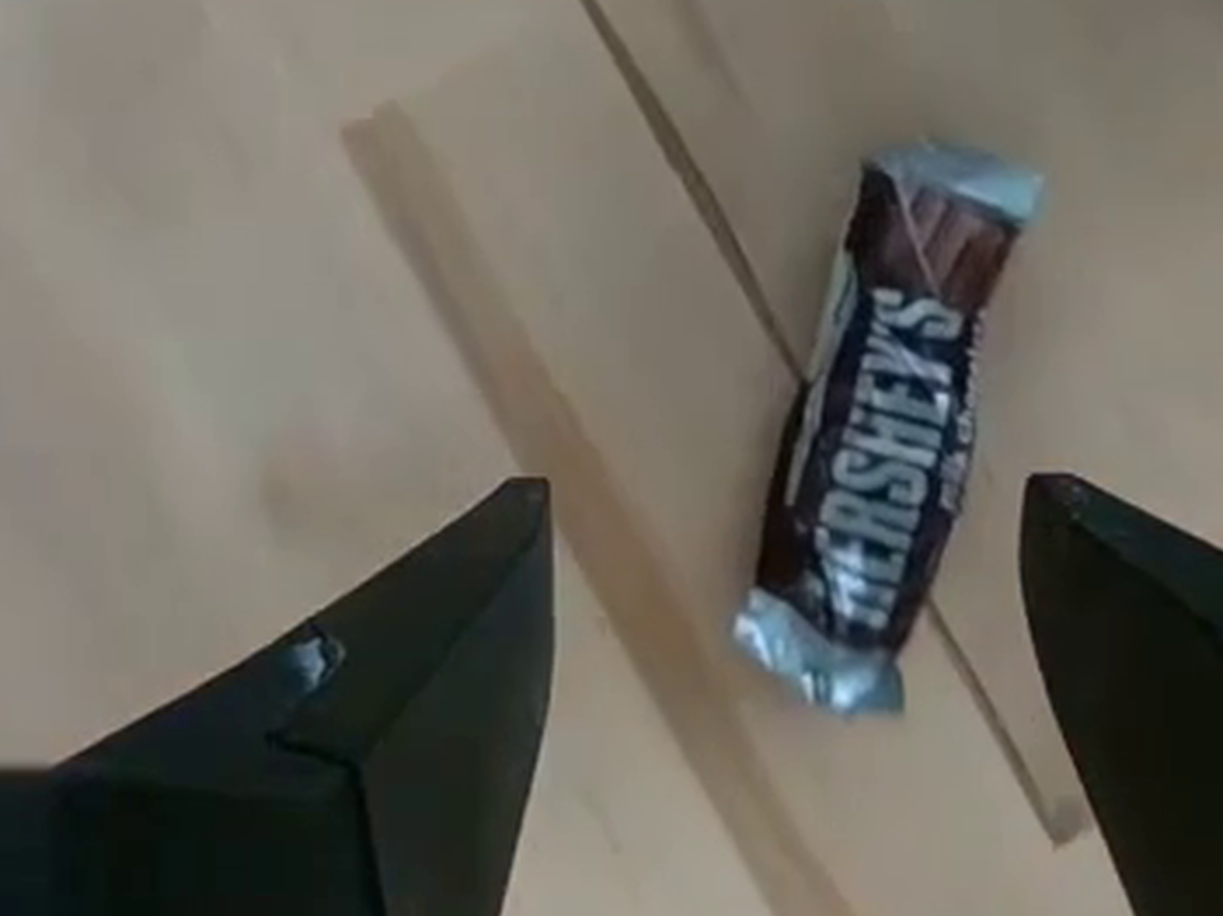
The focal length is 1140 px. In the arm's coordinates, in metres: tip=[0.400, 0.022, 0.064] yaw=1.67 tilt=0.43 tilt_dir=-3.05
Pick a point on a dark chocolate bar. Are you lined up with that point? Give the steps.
Dark chocolate bar: at (876, 451)
Spot straight below the gripper: (781, 494)
Offset right in the image ≈ 0.014 m
Offset up in the image ≈ 0.007 m
Image right, in the arm's axes = (cos(yaw), sin(yaw)) = (cos(1.67), sin(1.67)) = (-0.099, 0.995)
Image up, in the arm's axes = (-sin(yaw), cos(yaw)) = (-0.995, -0.099)
Move = offset right · image right + offset up · image up = 0.014 · (-0.099, 0.995) + 0.007 · (-0.995, -0.099) = (-0.008, 0.013) m
Target = tip + move = (0.400, 0.022) + (-0.008, 0.013) = (0.392, 0.035) m
Distance to move = √((-0.008)² + 0.013²) = 0.015 m
Lined up (within 0.02 m)? 0.015 < 0.02, so yes
